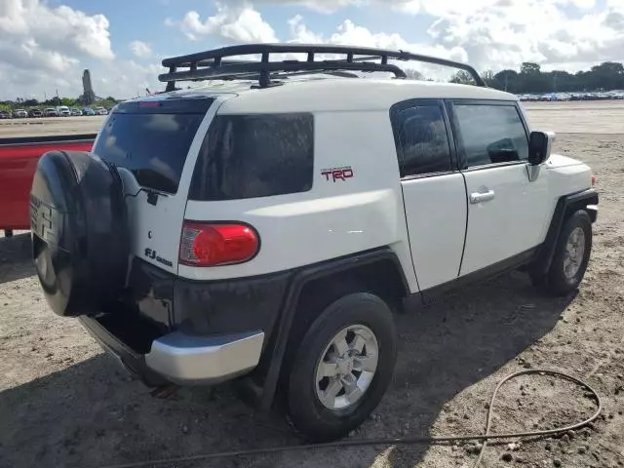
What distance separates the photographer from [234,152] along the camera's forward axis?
2.45 m

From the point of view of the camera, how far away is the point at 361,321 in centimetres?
288

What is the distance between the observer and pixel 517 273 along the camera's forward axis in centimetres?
564

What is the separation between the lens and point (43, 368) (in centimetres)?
382

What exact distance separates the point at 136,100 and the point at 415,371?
8.60ft

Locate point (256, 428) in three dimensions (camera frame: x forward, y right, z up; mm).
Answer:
(3105, -331, -1169)

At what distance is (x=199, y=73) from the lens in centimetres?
330

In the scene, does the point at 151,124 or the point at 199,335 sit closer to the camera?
the point at 199,335

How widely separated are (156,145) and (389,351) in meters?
1.78

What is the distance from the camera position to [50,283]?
2.83 metres

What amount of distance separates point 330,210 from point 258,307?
624mm

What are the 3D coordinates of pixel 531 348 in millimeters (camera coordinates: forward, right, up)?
(4047, 1722, -897)

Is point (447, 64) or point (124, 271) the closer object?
point (124, 271)

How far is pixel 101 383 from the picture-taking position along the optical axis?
11.8ft

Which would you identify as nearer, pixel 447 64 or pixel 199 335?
pixel 199 335

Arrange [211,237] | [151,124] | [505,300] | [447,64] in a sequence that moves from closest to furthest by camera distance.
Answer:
[211,237] < [151,124] < [447,64] < [505,300]

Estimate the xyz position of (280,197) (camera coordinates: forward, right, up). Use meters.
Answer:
(2.54, -0.16, 0.18)

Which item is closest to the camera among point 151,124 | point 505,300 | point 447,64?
point 151,124

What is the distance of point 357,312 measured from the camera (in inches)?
111

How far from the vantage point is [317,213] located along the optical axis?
8.61ft

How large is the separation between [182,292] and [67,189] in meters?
0.81

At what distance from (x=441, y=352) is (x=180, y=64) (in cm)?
287

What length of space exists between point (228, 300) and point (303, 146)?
876 millimetres
